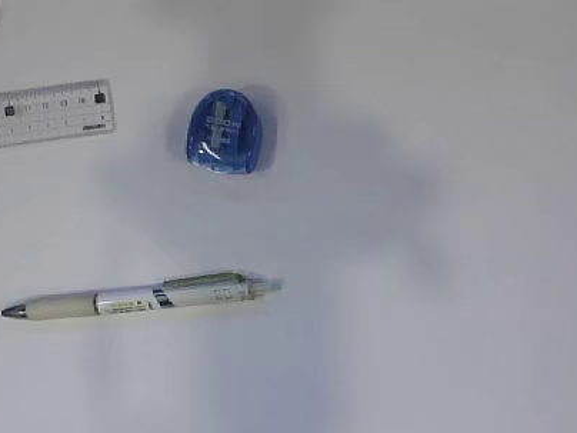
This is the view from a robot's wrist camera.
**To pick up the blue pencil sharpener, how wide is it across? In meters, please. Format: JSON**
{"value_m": 0.036}

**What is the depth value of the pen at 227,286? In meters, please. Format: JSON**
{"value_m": 0.362}

